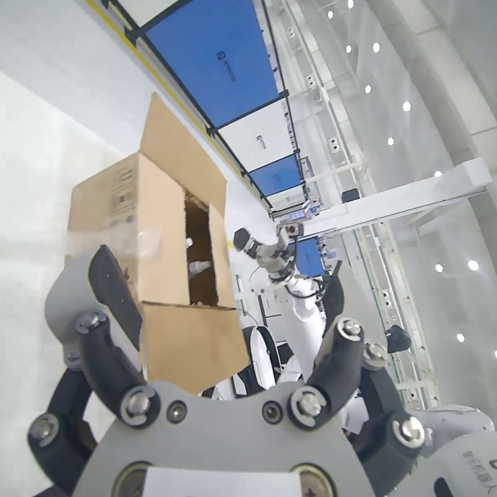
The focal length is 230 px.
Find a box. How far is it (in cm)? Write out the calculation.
Position in the image: (167, 191)
Edge pixels: (123, 160), (236, 372)
Size in pixels = sqrt((236 - 123)^2 + (372 - 160)^2) = 240 px
Physical size: about 41.9 cm
Distance = focal length * physical size / size in pixels = 230 * 41.9 / 240 = 40.2 cm
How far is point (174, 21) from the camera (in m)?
1.811
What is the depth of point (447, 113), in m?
5.837
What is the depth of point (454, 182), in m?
5.760
